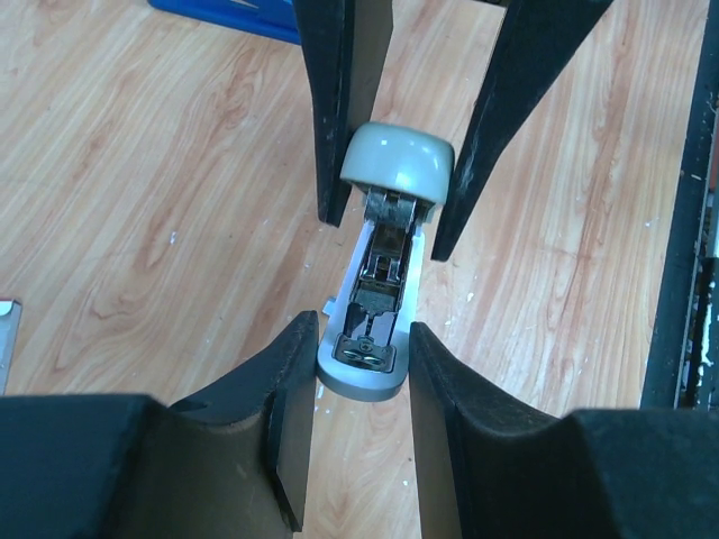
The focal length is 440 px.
What's the range from the camera to the stapler at (373, 326)? about 140 millimetres
Which of these is closer to the viewer: the spot at pixel (686, 121) or the metal channel at (378, 281)? the metal channel at (378, 281)
From where this photo was taken, how far away is the spot at pixel (389, 216)? about 116 millimetres
Need depth of the spot at pixel (17, 204) from the camera. about 311 millimetres
distance camera the spot at pixel (463, 74) about 383 millimetres
I want the depth gap: how far behind the spot at pixel (410, 149) is the spot at pixel (228, 258)? about 208 millimetres
